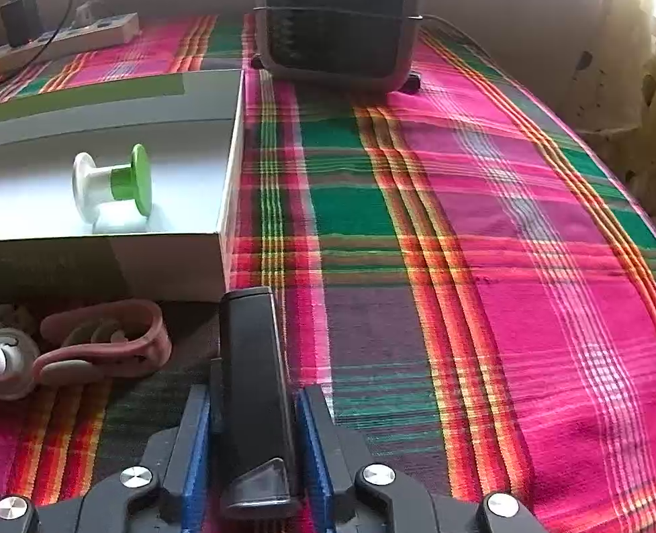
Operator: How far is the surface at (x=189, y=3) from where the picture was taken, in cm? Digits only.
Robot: 49
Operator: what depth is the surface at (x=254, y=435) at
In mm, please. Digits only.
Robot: 98
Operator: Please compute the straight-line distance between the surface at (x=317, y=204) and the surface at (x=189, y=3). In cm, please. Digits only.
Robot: 49
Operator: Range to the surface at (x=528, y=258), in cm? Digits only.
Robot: 19
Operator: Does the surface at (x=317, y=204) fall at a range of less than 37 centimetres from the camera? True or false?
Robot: True
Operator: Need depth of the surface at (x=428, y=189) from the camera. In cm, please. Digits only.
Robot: 22
